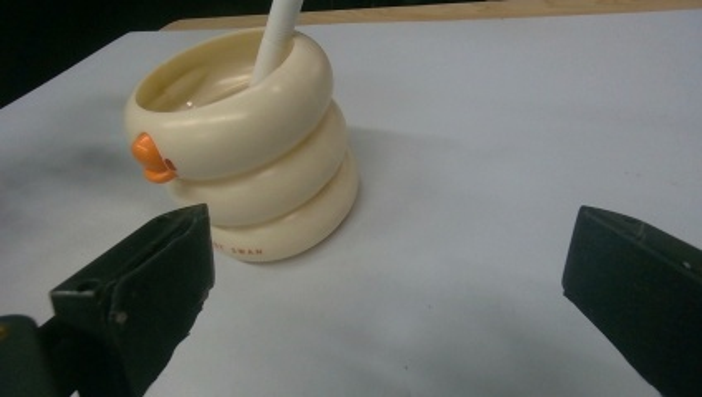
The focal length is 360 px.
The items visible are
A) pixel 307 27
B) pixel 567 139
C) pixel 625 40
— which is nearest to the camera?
pixel 567 139

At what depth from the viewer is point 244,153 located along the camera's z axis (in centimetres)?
14.8

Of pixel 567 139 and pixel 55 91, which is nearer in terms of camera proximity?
pixel 567 139

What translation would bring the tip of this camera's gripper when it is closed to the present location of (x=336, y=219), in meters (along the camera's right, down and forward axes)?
(-0.016, 0.003, 0.086)

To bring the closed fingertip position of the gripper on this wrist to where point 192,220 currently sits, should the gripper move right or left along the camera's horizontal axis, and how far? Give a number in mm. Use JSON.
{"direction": "left", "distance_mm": 43}

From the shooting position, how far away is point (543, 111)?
25.0cm

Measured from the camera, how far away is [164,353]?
0.07 meters

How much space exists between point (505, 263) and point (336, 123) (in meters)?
0.11

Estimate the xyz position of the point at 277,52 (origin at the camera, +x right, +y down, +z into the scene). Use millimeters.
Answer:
(-34, -70, 169)

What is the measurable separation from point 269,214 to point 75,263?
0.557ft

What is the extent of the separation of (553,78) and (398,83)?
0.12 meters

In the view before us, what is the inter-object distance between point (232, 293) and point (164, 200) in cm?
11.4

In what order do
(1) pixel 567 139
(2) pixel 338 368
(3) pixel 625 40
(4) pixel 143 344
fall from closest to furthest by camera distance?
(4) pixel 143 344
(2) pixel 338 368
(1) pixel 567 139
(3) pixel 625 40

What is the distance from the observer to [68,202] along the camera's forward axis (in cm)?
29.7

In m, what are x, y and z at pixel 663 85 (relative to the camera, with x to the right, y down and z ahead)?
(0.212, -0.078, 0.242)

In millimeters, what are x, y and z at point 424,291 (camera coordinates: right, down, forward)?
(37, 46, 177)

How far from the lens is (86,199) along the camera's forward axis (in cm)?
29.5

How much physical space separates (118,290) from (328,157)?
5.02 inches

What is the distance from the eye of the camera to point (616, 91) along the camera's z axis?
24.7 cm

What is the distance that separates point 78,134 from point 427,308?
40.7cm

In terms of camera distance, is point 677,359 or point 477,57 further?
point 477,57

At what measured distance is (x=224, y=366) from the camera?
0.17 metres

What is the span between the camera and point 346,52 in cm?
38.1

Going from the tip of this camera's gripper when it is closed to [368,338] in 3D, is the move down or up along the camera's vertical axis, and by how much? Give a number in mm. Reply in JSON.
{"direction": "down", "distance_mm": 56}

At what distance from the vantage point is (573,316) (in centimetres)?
15.4

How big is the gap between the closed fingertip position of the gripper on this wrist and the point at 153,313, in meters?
0.07

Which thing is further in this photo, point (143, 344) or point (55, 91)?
point (55, 91)
